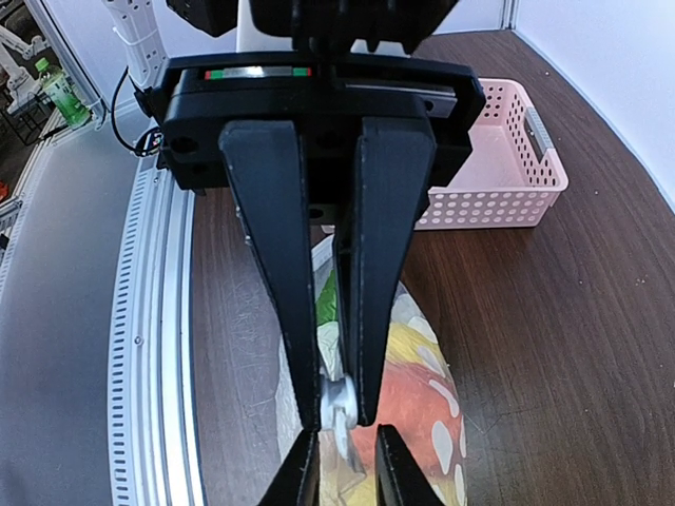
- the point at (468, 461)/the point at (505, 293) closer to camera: The point at (468, 461).
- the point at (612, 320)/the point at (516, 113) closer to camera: The point at (612, 320).
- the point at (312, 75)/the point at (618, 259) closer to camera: The point at (312, 75).
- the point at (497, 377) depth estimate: 12.6 inches.
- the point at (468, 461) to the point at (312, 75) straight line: 13.4 inches.
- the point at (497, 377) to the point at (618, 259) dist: 9.0 inches.
